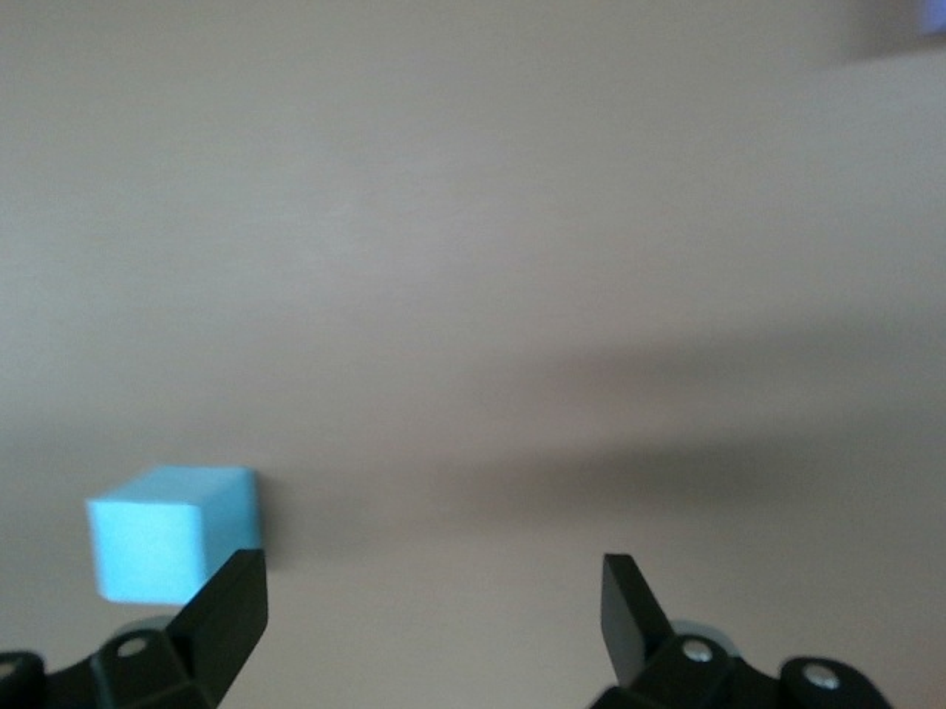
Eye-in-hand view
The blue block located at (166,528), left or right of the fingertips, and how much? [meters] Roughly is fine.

0.16 meters left

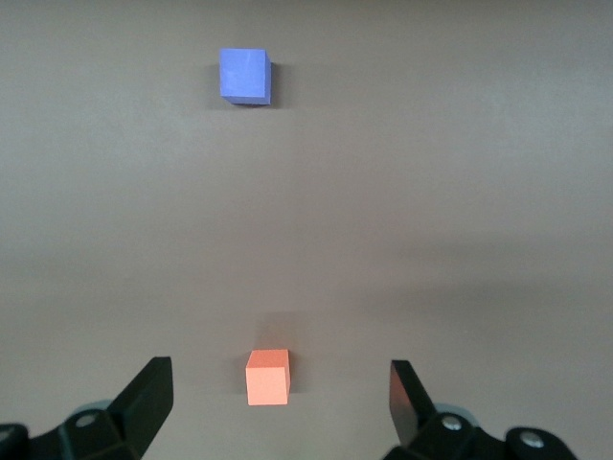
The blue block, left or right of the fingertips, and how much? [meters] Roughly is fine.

0.07 meters left

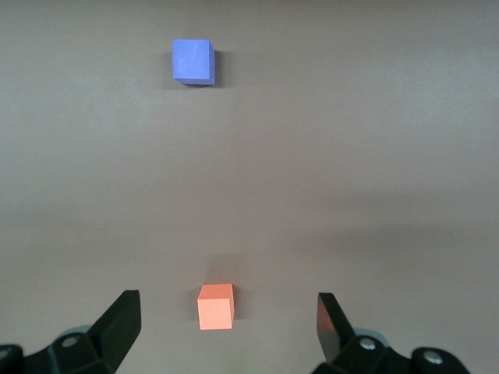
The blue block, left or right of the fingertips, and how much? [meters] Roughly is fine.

0.08 meters left

